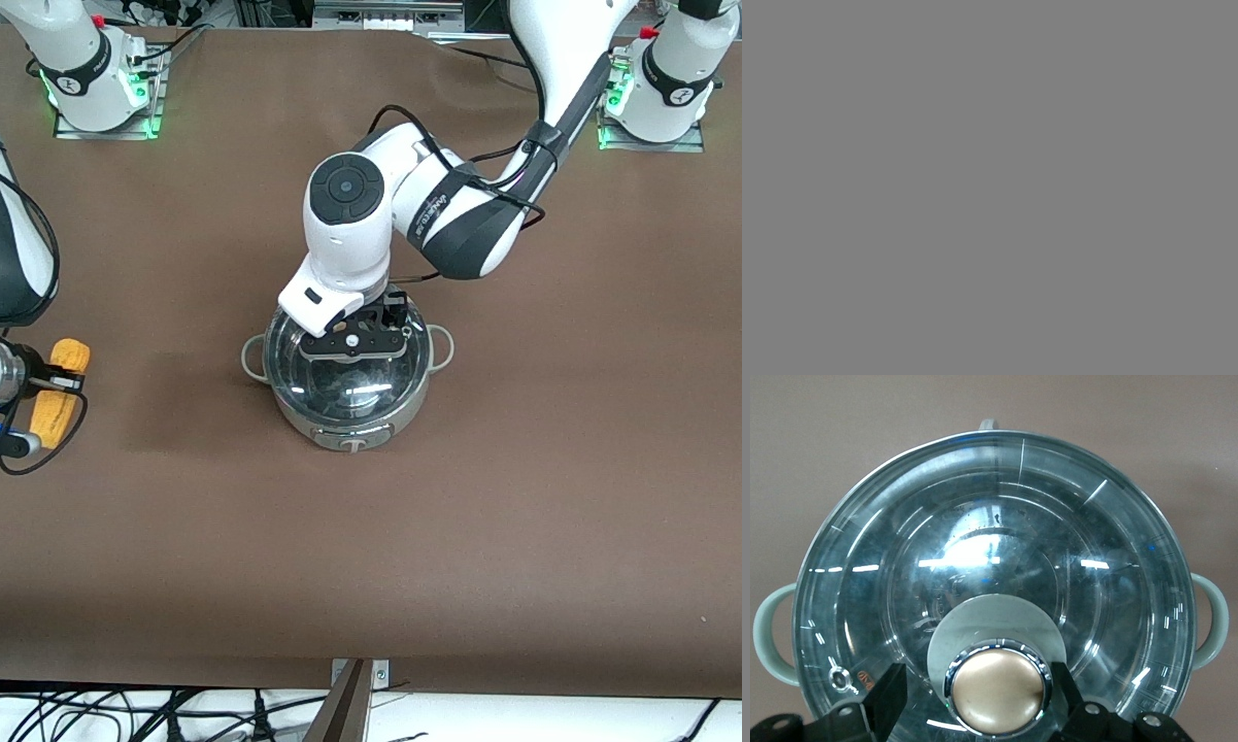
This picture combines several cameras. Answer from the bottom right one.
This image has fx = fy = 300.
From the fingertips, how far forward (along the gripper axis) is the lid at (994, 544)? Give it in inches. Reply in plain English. Ignoring sideways offset, the lid at (994, 544) is ahead of the fingertips along the approach axis by 1.3 in.
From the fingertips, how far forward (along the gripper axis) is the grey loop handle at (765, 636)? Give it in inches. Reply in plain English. Ignoring sideways offset, the grey loop handle at (765, 636) is ahead of the fingertips along the approach axis by 1.2 in.
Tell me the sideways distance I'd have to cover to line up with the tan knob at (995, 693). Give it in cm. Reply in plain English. The lateral shift required before the jaws line up with the tan knob at (995, 693) is 1.0 cm to the right.
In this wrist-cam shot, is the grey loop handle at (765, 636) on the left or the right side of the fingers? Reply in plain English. In this image, the grey loop handle at (765, 636) sits on the gripper's left.
